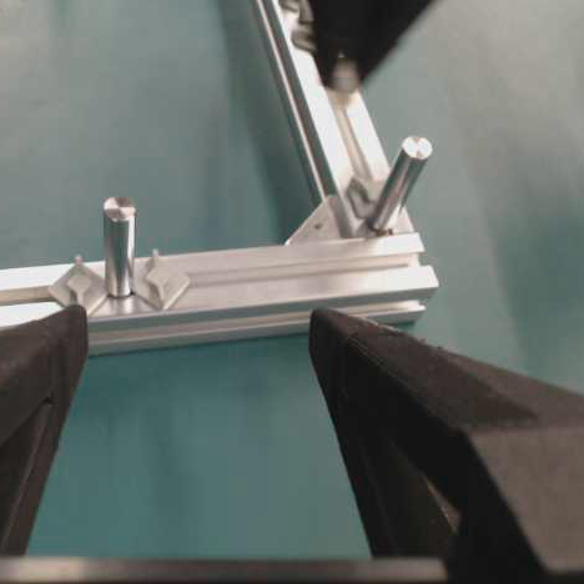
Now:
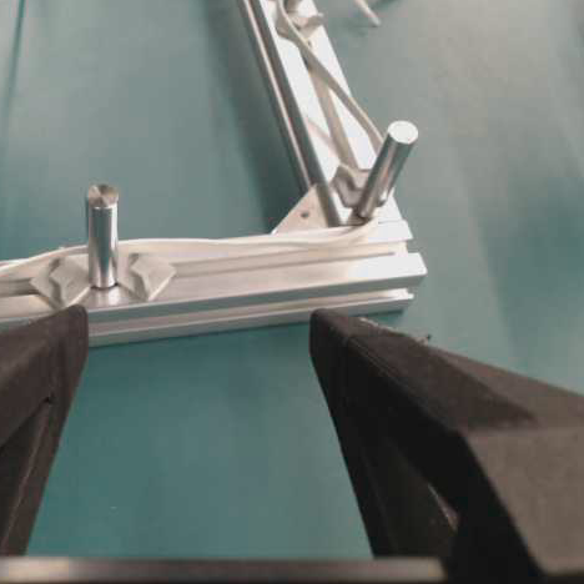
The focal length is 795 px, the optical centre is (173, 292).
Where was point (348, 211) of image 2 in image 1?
[361, 223]
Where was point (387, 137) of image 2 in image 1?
[401, 152]
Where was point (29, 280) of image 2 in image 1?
[46, 287]
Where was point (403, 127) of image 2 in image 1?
[417, 143]
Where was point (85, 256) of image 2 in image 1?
[102, 265]
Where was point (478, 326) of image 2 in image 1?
[489, 338]
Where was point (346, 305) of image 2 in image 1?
[358, 316]
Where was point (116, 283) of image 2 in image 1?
[132, 292]
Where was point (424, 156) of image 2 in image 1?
[438, 168]
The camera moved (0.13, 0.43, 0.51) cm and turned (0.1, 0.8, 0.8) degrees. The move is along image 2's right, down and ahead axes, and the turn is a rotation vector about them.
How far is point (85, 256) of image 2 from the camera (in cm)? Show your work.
Same point in image 1: (102, 265)
Lens distortion: small
Corrected for the turn = (102, 265) rotated by (-0.1, -0.8, -0.8) degrees = (90, 267)
Shift in y = 267 - 256 = 11 px
Pixels from centre = 267 - 292 = -25 px
Depth = (focal length * move down - pixels from centre * move ahead) / shift = (795 * 0.43 - (-25) * 0.51) / 11 = (341.85 - (-12.75)) / 11 = 354.6 / 11 = 32.2 cm
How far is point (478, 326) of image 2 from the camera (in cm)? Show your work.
Same point in image 1: (489, 338)
Lens distortion: small
Corrected for the turn = (489, 338) rotated by (-0.1, -0.8, -0.8) degrees = (477, 335)
Shift in y = 335 - 326 = 9 px, too small to triangulate
Estimated depth: about 36.3 cm
